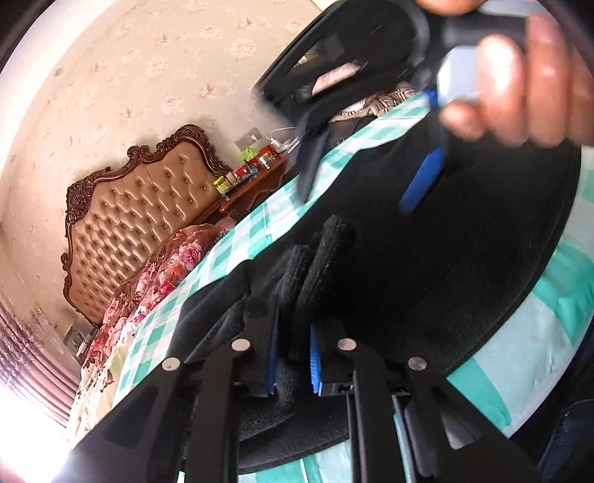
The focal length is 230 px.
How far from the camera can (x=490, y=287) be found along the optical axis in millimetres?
97

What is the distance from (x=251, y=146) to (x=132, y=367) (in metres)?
1.420

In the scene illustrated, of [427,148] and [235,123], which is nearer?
[427,148]

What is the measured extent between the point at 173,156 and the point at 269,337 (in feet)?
5.075

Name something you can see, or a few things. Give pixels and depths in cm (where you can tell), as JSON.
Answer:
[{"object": "tufted brown headboard", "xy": [148, 207], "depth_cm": 134.9}, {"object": "red floral quilt", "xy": [156, 282]}, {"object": "black pants", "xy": [426, 237], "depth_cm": 15.8}]

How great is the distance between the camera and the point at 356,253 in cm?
19.8

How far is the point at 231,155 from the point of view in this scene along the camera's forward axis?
143.7 centimetres

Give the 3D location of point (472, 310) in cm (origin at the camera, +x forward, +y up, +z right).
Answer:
(9.8, -3.8, 10.0)

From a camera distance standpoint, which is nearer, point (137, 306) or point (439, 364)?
point (439, 364)

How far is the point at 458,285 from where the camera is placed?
0.375ft

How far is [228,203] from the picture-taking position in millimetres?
1123

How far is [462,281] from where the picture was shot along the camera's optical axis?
114mm

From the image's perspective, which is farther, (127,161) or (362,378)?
(127,161)

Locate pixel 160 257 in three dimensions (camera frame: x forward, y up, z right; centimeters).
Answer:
(119.9, -8.2, -81.2)

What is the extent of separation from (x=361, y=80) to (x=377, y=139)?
0.365 metres

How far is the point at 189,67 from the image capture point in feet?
3.574

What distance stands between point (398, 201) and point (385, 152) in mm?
116

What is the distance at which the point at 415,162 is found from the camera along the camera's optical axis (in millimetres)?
225
